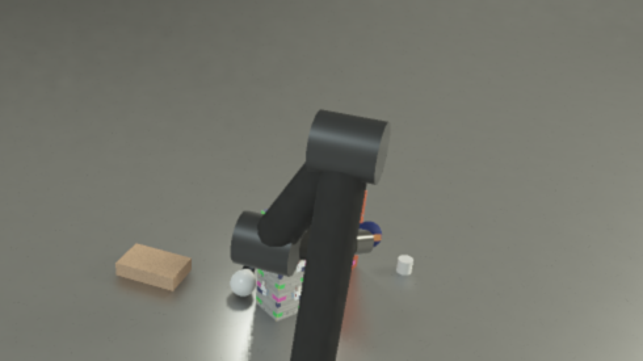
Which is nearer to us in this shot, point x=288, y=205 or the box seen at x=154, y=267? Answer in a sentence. Of point x=288, y=205 and the box seen at x=154, y=267, the camera is closer to point x=288, y=205.
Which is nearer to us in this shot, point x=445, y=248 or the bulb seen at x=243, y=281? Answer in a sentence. Of point x=445, y=248 and the bulb seen at x=243, y=281, the camera is closer to the bulb seen at x=243, y=281.
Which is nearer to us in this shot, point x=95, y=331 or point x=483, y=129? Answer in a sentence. Of point x=95, y=331 and point x=483, y=129, the camera is closer to point x=95, y=331.
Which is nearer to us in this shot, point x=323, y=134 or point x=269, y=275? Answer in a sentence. Of point x=323, y=134 and point x=269, y=275, the camera is closer to point x=323, y=134.
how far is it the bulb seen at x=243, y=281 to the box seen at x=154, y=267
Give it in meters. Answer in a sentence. The bulb seen at x=243, y=281 and the box seen at x=154, y=267 are 0.19 m apart.
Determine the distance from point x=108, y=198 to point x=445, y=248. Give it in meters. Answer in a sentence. The segment joining point x=108, y=198 and point x=445, y=248 has a length of 0.79 m.
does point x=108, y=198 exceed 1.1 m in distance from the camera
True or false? true
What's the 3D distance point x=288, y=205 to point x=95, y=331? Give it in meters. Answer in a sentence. The straight-line distance between point x=288, y=205 and point x=95, y=331 is 0.60 m.
